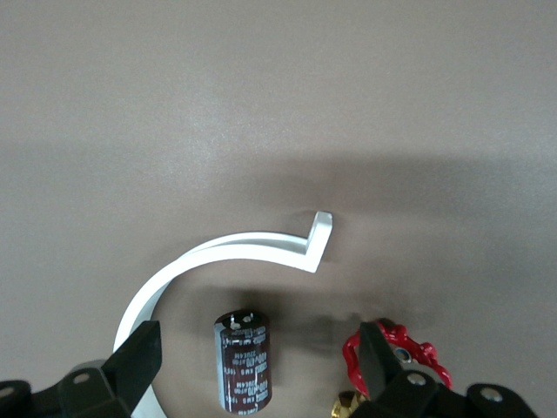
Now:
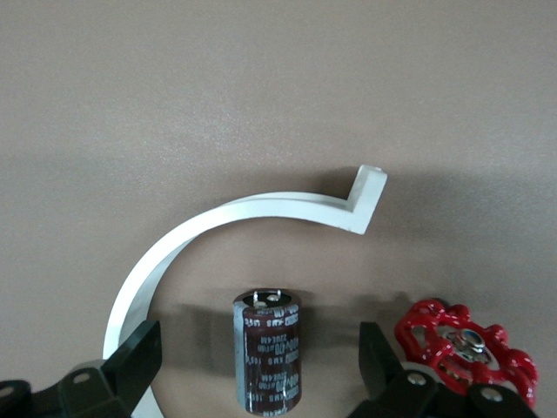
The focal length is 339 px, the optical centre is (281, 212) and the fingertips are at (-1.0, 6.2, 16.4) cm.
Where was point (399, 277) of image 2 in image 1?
[352, 301]
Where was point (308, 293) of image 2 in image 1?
[278, 313]
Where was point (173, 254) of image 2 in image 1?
[166, 285]
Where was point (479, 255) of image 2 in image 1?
[418, 283]
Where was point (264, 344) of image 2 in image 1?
[237, 358]
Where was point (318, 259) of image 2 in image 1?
[285, 285]
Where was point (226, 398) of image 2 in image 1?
[214, 397]
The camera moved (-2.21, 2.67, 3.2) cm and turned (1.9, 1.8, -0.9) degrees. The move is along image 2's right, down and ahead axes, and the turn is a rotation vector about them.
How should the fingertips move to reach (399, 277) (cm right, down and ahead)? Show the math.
Same point in image 1: (352, 301)
Lens distortion: small
With the camera's turn undone = (352, 301) rotated by (-1.9, -1.8, 0.9) degrees = (340, 314)
Shift in x = 340 − 399 = -59 px
Pixels from centre = 340 − 281 = 59 px
Depth = (focal length × move right − pixels from centre × move ahead) / shift = (339 × (-2.21) − 59 × 3.2) / (-59) = (-749.19 − 188.8) / (-59) = -937.99 / (-59) = 15.9 cm
Right of the camera = (x − centre x) × depth / focal length = (399 − 281) × 15.9 / 339 = 5.5 cm
Down from the camera = (y − centre y) × depth / focal length = (277 − 212) × 15.9 / 339 = 3.0 cm
Offset = (right, down, depth) − fingertips = (5.5, 3.0, 15.9) − (-1.0, 6.2, 16.4) = (6.5, -3.2, -0.5) cm
Is that point where the fingertips would close? no
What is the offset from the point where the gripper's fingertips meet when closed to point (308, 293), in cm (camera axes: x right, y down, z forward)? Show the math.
Same point in image 1: (278, 313)
Lens distortion: small
With the camera's turn undone = (278, 313) rotated by (-1.9, -1.8, 0.9) degrees = (266, 325)
Shift in x = 266 − 308 = -42 px
Pixels from centre = 266 − 281 = -15 px
Depth = (focal length × move right − pixels from centre × move ahead) / shift = (339 × (-2.21) − (-15) × 3.2) / (-42) = (-749.19 − (-48)) / (-42) = -701.19 / (-42) = 16.7 cm
Right of the camera = (x − centre x) × depth / focal length = (308 − 281) × 16.7 / 339 = 1.3 cm
Down from the camera = (y − centre y) × depth / focal length = (293 − 212) × 16.7 / 339 = 4.0 cm
Offset = (right, down, depth) − fingertips = (1.3, 4.0, 16.7) − (-1.0, 6.2, 16.4) = (2.3, -2.2, 0.3) cm
Is that point where the fingertips would close? no
